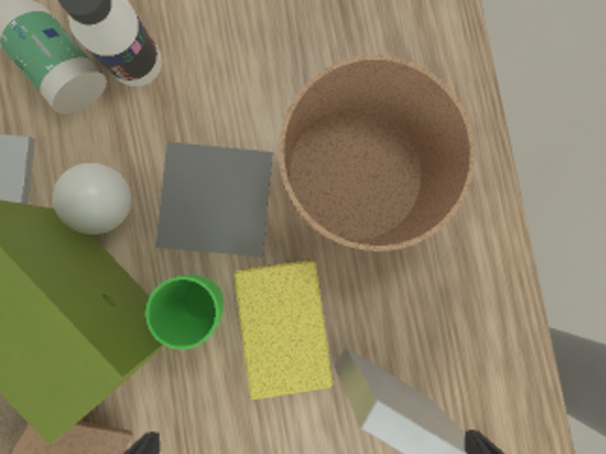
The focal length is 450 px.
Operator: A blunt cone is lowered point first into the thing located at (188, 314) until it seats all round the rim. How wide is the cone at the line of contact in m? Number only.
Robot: 0.045
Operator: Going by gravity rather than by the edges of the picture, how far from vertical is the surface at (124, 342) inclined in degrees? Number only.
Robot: 0
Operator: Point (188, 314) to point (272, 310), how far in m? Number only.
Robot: 0.075
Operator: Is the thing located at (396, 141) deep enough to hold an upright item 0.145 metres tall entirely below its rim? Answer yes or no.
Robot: No.
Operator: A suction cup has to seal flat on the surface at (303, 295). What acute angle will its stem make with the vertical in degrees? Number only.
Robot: 0
